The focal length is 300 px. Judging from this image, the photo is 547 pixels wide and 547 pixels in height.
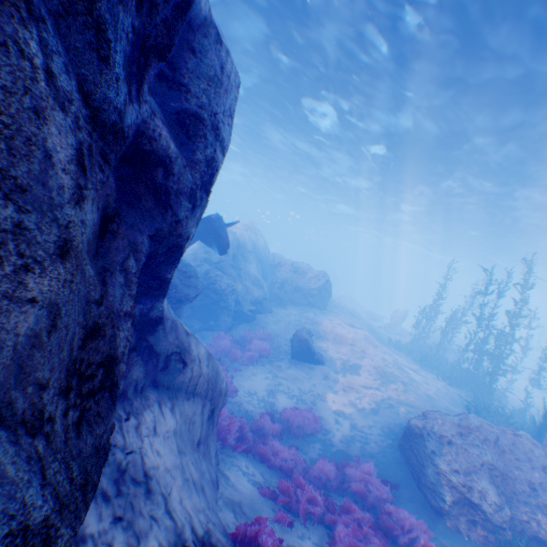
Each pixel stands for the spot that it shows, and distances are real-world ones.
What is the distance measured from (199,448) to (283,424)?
6001 millimetres

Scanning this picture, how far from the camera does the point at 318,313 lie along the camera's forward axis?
20284mm

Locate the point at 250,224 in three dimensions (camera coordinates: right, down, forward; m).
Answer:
(-2.01, -4.20, 26.11)

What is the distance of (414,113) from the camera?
15.3 meters

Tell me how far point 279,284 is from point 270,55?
44.3 ft

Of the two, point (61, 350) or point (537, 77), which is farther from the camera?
point (537, 77)

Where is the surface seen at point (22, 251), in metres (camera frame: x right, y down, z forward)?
(-1.17, -0.10, 1.43)

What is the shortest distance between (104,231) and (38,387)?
4.43 feet

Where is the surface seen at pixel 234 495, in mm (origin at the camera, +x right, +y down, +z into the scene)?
(-790, 4488, 5993)

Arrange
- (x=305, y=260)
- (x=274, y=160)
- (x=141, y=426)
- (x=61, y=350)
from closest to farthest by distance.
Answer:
1. (x=61, y=350)
2. (x=141, y=426)
3. (x=274, y=160)
4. (x=305, y=260)

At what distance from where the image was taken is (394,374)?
48.1 feet

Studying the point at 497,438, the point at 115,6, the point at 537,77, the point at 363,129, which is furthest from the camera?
the point at 363,129

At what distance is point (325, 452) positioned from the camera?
9967 millimetres

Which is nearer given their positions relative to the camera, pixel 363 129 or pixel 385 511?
pixel 385 511

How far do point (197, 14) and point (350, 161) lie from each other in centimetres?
2316

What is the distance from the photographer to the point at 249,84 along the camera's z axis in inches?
734

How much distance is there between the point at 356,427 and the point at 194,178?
1096 cm

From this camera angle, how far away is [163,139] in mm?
3045

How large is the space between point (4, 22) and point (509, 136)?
1879cm

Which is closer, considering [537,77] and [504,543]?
[504,543]

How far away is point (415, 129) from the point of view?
654 inches

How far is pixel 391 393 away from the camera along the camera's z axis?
42.9 ft

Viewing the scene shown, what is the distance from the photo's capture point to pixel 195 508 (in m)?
4.15
